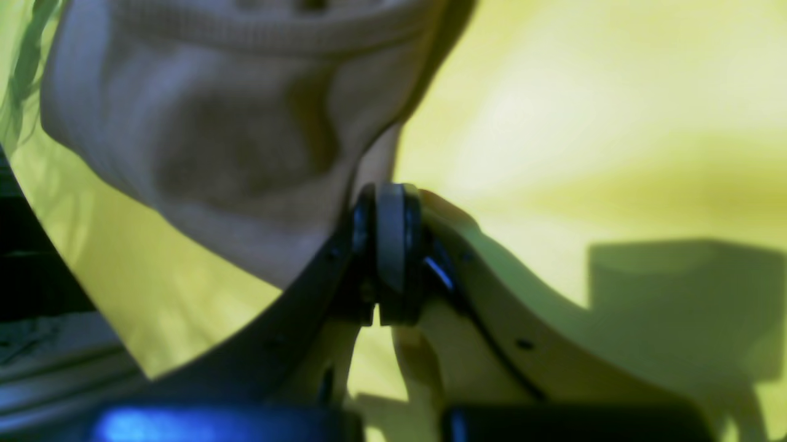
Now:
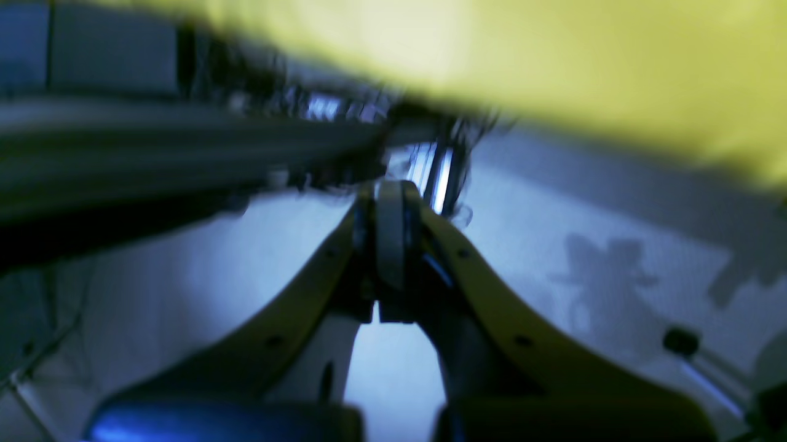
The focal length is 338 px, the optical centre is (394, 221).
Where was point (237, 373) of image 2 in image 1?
on the gripper
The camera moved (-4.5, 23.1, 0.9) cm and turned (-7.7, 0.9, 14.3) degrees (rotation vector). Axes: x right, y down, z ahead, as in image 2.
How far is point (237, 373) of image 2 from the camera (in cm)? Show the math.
Match in image 1: it moves with the camera, so can't triangulate
Estimated depth ≈ 4.9 cm
